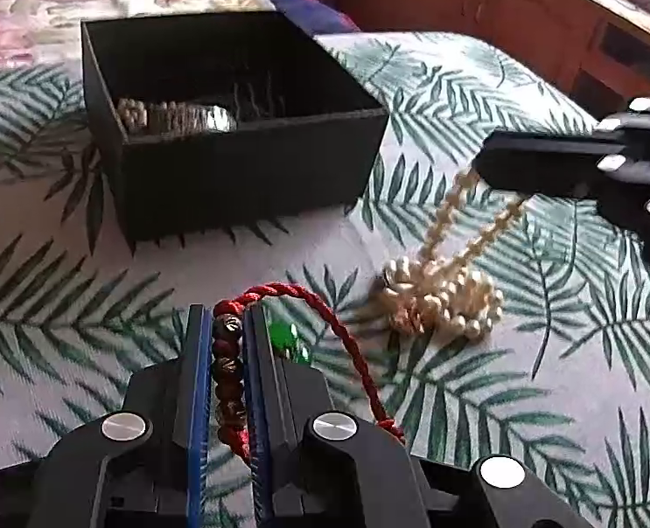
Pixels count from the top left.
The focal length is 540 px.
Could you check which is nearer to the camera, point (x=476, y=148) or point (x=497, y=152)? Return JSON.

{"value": "point (x=497, y=152)"}

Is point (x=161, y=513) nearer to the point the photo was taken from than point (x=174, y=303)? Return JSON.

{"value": true}

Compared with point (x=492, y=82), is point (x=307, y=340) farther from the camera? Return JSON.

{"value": false}

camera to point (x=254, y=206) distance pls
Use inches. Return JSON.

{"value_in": 9.8}

